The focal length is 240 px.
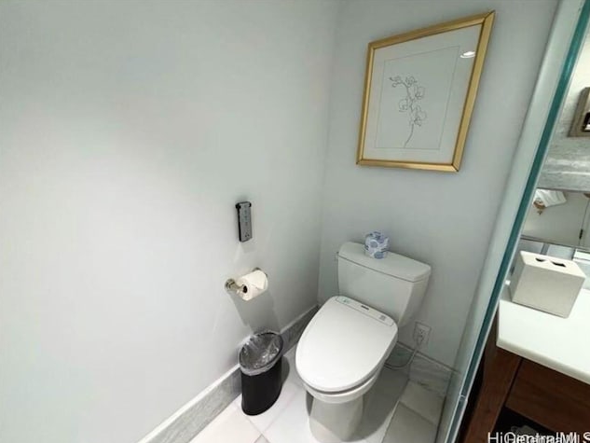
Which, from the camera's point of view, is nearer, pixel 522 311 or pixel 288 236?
pixel 522 311

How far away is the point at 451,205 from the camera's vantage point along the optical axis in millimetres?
1110

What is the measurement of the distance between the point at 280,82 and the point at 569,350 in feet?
4.27

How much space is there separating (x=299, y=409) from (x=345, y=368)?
0.53 metres

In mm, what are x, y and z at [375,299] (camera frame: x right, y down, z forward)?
(400, 391, 1210)

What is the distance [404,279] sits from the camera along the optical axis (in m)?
1.10

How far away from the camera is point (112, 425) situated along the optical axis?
851 millimetres

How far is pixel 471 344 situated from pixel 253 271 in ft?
2.77

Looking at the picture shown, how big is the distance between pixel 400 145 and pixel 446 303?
2.68ft

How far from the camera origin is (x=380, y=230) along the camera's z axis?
4.41ft

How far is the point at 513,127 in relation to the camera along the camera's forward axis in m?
0.92

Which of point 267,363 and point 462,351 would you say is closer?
point 462,351

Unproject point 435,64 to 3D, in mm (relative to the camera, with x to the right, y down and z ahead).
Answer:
(589, -655, 1017)

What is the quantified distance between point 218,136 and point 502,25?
111 cm

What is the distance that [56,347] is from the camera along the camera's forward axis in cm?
68

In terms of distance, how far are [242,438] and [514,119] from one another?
5.76ft

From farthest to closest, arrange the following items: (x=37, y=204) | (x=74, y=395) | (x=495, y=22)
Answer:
(x=495, y=22) → (x=74, y=395) → (x=37, y=204)

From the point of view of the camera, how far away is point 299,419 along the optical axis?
1.19 m

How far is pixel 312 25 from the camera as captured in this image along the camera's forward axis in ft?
3.64

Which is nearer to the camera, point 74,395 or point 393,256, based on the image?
point 74,395

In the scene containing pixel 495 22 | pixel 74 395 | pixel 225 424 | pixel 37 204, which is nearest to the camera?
pixel 37 204

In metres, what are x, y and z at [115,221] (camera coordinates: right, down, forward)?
(-0.53, 0.00, 0.72)

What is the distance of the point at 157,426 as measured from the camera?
0.99 meters
